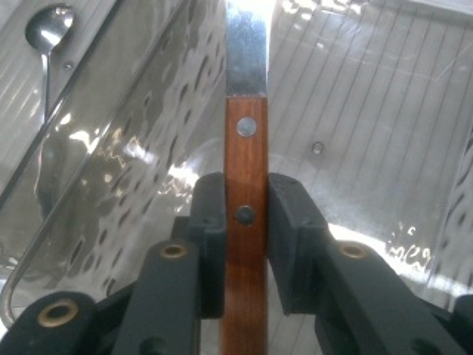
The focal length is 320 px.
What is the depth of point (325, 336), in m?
0.070
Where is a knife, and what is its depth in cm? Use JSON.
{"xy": [237, 163], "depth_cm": 8.2}
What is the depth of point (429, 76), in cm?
19.6
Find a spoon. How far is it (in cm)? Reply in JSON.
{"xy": [50, 22], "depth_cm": 24.1}
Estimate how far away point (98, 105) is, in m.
0.143
